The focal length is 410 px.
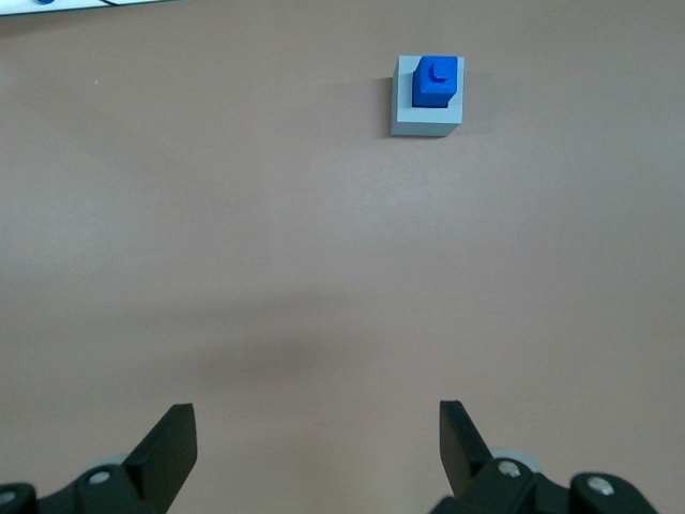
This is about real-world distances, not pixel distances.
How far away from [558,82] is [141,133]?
26.05 inches

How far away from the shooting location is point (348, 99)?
2.118 feet

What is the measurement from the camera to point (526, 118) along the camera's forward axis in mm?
649

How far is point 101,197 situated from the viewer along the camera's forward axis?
2.132ft

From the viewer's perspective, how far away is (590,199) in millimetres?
657

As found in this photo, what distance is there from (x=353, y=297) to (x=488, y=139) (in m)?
0.329

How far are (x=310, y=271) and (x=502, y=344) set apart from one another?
1.090 feet

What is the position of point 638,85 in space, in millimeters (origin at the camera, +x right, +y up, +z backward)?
(461, 274, -647)

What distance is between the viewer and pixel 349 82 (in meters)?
0.644

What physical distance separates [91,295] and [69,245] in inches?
3.39

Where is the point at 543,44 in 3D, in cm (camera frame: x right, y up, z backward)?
(30.8, 33.6, -64.2)

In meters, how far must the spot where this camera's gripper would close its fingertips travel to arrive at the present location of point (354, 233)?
0.511

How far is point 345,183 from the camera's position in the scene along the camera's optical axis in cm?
65.3

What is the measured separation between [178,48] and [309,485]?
0.734 metres

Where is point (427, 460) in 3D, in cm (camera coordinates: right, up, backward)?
(13.3, -33.7, -67.9)

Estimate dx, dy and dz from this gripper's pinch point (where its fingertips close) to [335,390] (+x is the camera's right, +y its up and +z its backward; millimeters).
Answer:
(-9, -162, -515)

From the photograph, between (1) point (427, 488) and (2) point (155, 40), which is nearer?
(2) point (155, 40)

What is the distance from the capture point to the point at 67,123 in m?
0.643

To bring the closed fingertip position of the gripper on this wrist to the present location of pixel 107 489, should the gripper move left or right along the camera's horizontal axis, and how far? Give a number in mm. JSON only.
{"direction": "left", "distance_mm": 46}

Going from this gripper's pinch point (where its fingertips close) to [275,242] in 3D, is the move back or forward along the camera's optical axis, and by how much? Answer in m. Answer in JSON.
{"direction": "forward", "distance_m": 0.502}

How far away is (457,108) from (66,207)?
0.618m

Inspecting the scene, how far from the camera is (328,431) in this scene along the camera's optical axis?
2.210ft

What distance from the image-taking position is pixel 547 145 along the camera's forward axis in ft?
2.138
